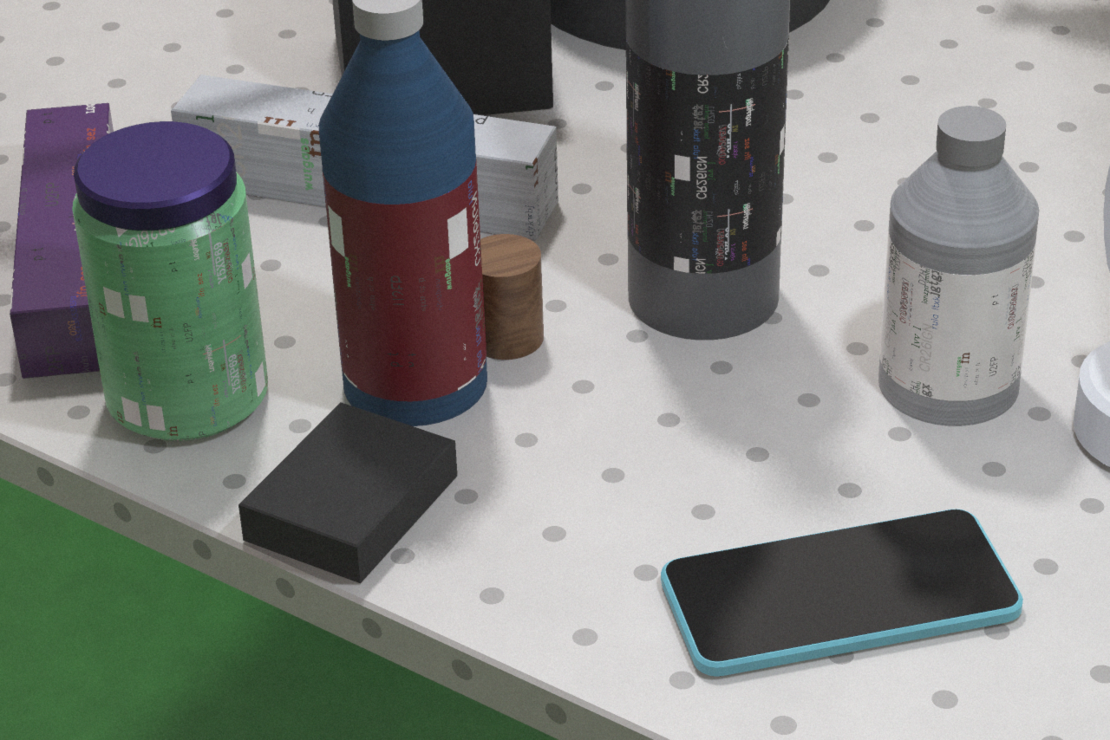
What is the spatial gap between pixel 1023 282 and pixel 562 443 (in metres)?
0.224

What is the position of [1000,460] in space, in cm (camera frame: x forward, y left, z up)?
(113.4, -20.4, -4.2)

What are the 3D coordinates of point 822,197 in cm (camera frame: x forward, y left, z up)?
(131.2, -14.2, 9.2)

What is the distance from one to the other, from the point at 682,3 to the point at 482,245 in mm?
167

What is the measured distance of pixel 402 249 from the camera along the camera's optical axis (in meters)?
1.104

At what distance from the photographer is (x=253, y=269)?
44.92 inches

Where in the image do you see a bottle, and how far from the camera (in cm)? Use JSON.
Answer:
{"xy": [958, 277], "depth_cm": 110.4}

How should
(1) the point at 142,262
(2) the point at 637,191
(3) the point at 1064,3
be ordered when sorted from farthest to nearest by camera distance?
(3) the point at 1064,3 → (2) the point at 637,191 → (1) the point at 142,262

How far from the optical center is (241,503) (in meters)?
1.088

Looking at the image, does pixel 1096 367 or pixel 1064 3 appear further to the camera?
pixel 1064 3

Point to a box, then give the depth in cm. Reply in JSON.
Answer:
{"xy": [349, 491], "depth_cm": 109.3}

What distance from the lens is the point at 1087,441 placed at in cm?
112.9

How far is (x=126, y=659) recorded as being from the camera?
2276 mm

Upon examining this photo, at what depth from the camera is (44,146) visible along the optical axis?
129.7 centimetres

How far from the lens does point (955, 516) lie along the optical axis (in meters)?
1.091

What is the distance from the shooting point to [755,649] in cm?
102.7

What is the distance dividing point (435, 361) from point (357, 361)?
3.8cm

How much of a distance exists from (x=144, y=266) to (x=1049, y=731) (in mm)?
437

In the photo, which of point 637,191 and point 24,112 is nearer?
point 637,191
